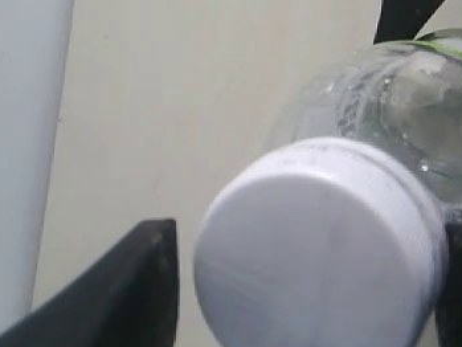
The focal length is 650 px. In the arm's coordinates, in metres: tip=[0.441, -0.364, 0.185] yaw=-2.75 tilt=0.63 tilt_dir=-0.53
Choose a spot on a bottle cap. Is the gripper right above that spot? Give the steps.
Bottle cap: pixel (323, 301)
Where the gripper would land: (316, 270)
Error right in the picture ≈ 0.008 m
Error up in the picture ≈ -0.002 m
Picture right, in the arm's axes = (cos(yaw), sin(yaw)) = (cos(-2.75), sin(-2.75)) = (-0.924, -0.382)
Picture up, in the arm's axes = (-sin(yaw), cos(yaw)) = (0.382, -0.924)
Move = error right × picture right + error up × picture up = 0.008 × (-0.924, -0.382) + (-0.002) × (0.382, -0.924) = (-0.008, -0.001) m
Target = tip + move = (0.441, -0.364) + (-0.008, -0.001) = (0.433, -0.365) m
Length of the move = √((-0.008)² + (-0.001)²) = 0.008 m
Lined up (within 0.02 m)? 0.008 < 0.02, so yes
